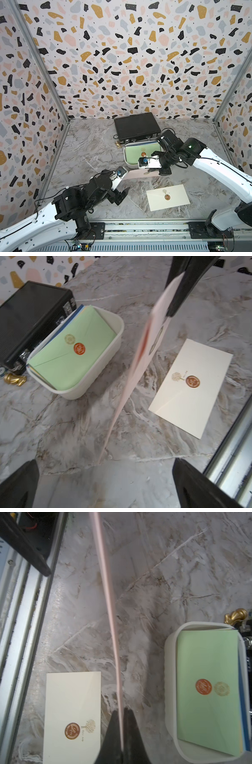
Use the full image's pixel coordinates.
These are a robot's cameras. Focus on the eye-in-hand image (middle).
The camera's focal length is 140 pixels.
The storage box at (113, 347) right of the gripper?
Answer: Yes.
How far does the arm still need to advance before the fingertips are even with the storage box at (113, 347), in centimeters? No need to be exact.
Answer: Along where the gripper points, the separation between its tips and the storage box at (113, 347) is 29 centimeters.
